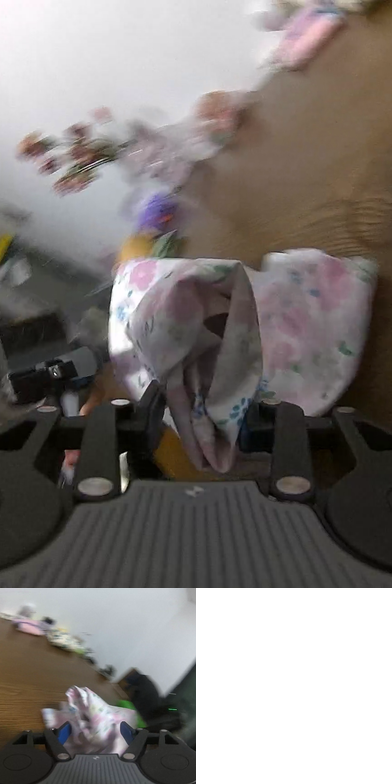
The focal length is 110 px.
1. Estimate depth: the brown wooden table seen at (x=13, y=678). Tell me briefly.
Roughly 180 millimeters.
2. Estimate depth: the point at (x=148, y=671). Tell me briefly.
Roughly 1227 millimeters.
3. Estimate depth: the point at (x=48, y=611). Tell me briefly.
Roughly 501 millimeters.
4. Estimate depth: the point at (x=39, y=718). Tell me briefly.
Roughly 164 millimeters.
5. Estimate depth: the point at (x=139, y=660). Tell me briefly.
Roughly 1283 millimeters.
